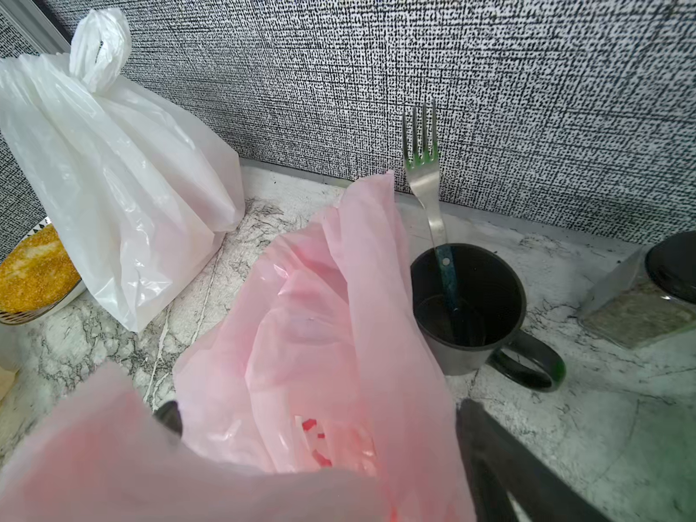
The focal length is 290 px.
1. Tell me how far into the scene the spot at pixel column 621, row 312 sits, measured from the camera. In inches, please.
9.9 in.
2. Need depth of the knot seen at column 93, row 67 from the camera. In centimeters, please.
22.8 cm.
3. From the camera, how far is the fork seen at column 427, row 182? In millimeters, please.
218 mm.
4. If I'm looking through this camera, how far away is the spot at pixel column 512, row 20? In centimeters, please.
24.4 cm.
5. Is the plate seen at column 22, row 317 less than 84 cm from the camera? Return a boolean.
True
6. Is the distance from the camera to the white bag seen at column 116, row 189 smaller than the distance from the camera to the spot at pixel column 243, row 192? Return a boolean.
True
